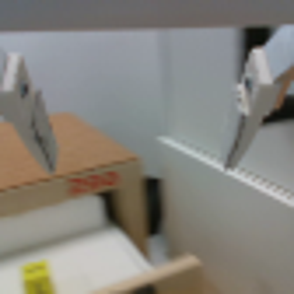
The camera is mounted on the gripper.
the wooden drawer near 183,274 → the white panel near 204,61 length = 30.3 centimetres.
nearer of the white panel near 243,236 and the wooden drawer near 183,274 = The wooden drawer.
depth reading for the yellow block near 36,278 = 44.3 centimetres.
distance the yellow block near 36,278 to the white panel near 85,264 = 8.9 centimetres.
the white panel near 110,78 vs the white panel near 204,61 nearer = The white panel near 204,61.
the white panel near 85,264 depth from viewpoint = 51.9 centimetres.
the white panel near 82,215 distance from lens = 58.9 centimetres.
